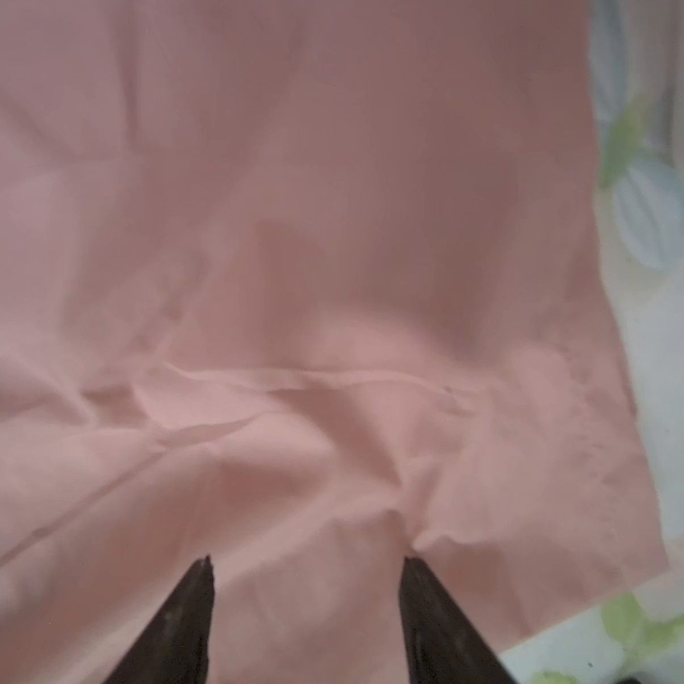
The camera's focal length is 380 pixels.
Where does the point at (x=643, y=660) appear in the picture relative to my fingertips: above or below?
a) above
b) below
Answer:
b
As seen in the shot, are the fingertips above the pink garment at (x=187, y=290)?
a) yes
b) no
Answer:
b
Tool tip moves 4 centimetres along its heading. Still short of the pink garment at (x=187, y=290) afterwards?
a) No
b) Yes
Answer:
b
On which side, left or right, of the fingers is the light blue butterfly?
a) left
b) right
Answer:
b
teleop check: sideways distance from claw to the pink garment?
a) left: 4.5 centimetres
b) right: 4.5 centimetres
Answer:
a
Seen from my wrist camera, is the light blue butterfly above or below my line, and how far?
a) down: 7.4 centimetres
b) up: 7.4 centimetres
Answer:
b
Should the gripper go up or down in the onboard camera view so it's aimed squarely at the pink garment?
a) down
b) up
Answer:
b
